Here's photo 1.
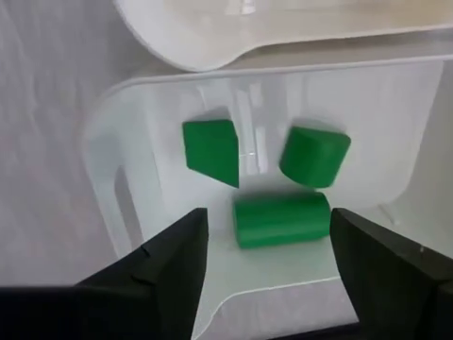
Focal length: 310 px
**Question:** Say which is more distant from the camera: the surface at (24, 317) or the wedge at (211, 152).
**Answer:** That would be the wedge at (211, 152).

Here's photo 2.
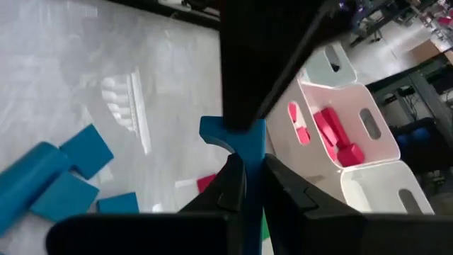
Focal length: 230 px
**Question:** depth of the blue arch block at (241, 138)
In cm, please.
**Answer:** Approximately 10.2 cm.

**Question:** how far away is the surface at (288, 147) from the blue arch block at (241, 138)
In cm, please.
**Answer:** ~20.2 cm

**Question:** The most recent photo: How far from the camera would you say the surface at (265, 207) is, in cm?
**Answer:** Around 9.4 cm.

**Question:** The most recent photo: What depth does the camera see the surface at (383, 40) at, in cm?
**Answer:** The depth is 391.7 cm.

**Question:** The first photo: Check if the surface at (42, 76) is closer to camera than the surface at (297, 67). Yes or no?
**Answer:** No.

